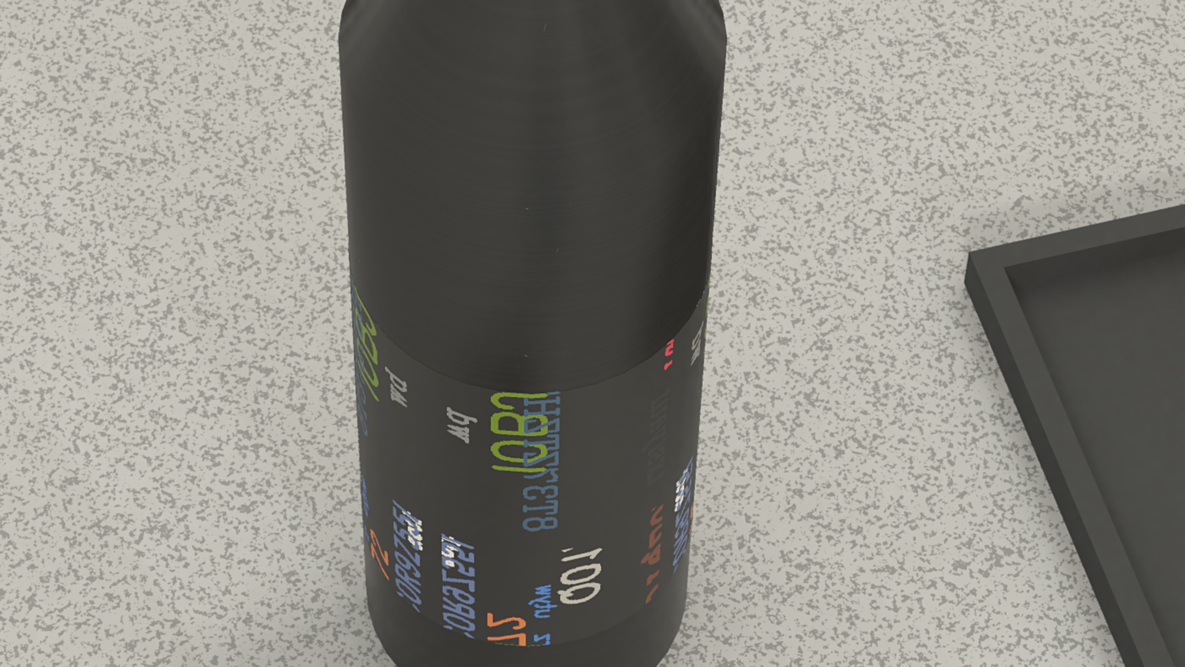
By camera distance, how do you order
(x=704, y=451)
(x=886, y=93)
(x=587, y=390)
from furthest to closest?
(x=886, y=93)
(x=704, y=451)
(x=587, y=390)

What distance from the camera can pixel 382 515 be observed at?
40.02 inches

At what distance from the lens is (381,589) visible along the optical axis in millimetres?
1050

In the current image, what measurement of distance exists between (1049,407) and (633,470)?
0.573 ft

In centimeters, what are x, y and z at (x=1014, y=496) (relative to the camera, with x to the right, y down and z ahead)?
(11.8, 4.5, 110.7)

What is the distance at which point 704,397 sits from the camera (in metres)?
1.125

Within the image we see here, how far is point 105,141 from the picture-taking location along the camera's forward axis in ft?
3.852

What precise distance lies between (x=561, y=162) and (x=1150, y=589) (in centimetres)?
28.9

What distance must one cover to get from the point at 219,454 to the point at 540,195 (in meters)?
0.262

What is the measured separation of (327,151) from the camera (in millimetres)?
1174

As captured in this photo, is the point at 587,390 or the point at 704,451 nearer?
the point at 587,390

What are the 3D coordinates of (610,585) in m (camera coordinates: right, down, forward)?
(0.005, 0.064, 1.016)

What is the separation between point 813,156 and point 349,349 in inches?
6.01

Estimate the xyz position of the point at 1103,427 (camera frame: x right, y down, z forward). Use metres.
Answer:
(0.144, 0.027, 1.118)

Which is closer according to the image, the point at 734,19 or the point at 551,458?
the point at 551,458

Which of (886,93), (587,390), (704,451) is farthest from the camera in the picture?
(886,93)

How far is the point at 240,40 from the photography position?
1198 mm

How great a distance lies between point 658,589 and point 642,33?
216 mm

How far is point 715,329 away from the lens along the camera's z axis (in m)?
1.139

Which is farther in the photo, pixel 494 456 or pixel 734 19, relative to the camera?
pixel 734 19

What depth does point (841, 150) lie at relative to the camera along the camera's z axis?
117.8 cm

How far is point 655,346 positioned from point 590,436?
0.030 meters

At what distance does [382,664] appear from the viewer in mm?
1072
